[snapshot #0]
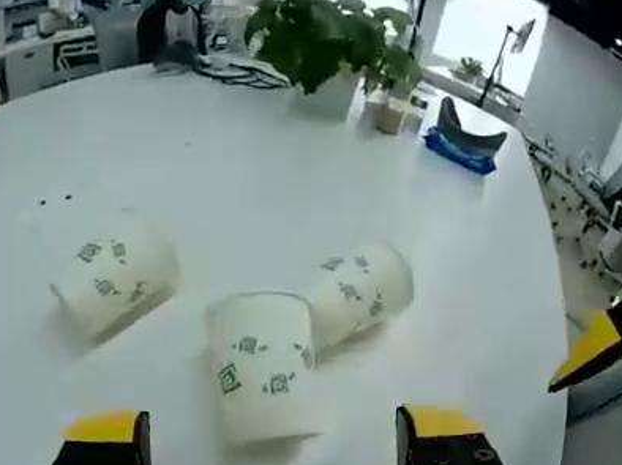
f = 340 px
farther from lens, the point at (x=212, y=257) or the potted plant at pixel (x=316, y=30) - The potted plant at pixel (x=316, y=30)
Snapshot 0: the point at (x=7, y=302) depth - 19 cm
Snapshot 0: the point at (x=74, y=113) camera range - 51 cm
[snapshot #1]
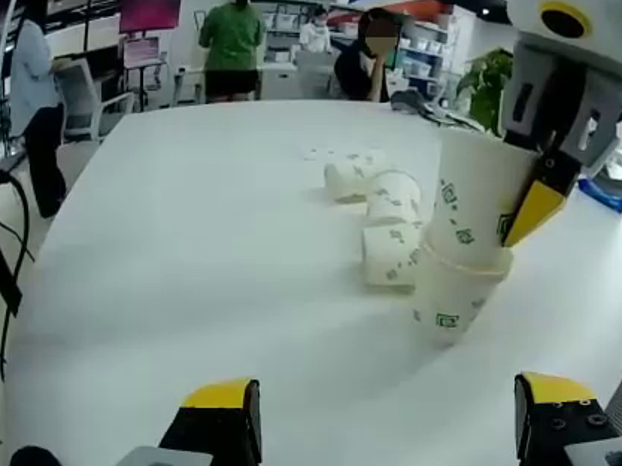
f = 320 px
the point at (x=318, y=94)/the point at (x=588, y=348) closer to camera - The point at (x=588, y=348)
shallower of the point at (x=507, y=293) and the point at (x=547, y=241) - The point at (x=507, y=293)
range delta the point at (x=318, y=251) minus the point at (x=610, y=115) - 24 cm
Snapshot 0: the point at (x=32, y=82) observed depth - 161 cm
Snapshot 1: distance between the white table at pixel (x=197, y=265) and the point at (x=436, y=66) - 520 cm
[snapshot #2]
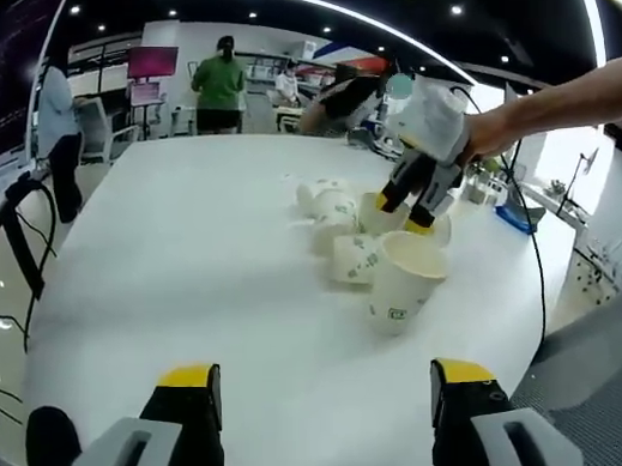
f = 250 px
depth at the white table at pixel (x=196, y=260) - 30 cm
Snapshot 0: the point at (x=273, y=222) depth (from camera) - 36 cm
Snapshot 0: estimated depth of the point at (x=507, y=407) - 24 cm
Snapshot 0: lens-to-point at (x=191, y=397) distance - 19 cm
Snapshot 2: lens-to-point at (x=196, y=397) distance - 7 cm
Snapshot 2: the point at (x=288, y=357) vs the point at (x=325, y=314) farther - The point at (x=325, y=314)
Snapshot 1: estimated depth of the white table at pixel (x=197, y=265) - 32 cm
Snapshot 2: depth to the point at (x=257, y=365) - 19 cm
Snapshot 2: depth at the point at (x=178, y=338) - 20 cm
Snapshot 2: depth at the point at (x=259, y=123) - 265 cm
